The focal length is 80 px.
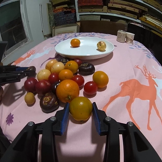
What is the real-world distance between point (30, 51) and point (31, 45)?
1065 millimetres

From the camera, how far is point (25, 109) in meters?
0.140

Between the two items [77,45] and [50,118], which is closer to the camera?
[50,118]

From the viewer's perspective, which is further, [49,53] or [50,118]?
[49,53]

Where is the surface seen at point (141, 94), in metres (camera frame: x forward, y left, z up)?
(0.148, -0.153, -0.032)

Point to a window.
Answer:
[10, 28]

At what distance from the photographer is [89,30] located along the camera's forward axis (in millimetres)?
1202

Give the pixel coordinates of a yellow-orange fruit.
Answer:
[80, 110]

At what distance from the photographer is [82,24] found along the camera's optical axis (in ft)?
3.828

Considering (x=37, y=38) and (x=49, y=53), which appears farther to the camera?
(x=37, y=38)

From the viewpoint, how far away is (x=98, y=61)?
261mm

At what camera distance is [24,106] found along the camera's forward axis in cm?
14.5

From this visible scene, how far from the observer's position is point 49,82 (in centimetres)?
17.0

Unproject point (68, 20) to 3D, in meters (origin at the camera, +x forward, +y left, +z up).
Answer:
(1.248, 0.259, 1.302)

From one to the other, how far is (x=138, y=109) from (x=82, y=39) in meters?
0.421

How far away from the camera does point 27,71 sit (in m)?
0.190

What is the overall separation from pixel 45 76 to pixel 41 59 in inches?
6.78

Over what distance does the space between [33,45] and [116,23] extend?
5.198 ft

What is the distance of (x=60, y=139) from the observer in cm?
9.7
